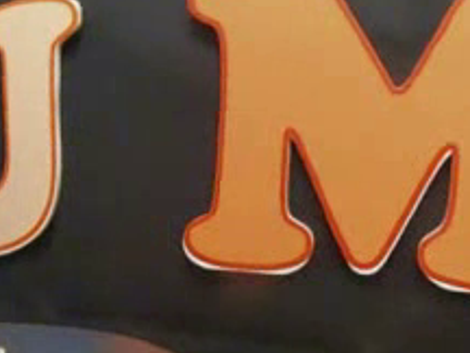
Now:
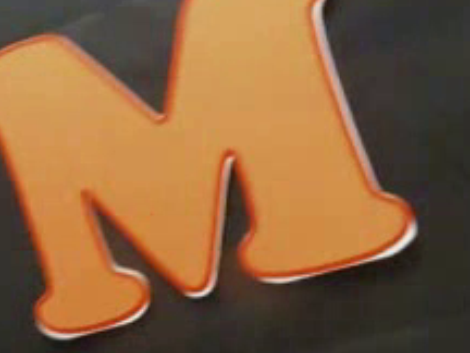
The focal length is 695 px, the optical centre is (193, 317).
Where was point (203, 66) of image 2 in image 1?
[458, 57]
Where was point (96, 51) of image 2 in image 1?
[356, 3]
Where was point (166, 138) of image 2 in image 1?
[395, 110]
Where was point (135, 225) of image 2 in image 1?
[328, 181]
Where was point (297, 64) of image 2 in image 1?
out of view
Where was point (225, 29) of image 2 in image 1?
out of view
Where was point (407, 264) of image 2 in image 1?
out of view
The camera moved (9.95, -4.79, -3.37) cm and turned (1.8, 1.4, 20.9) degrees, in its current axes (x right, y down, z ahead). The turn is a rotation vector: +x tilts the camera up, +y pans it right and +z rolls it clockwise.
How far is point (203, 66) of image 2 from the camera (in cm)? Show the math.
In image 1: (458, 57)
Lens distortion: too large to triangulate
Depth by eye ≈ 55.0 cm
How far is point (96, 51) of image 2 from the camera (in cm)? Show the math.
In image 1: (356, 3)
Lens distortion: too large to triangulate
Depth by eye ≈ 56.6 cm
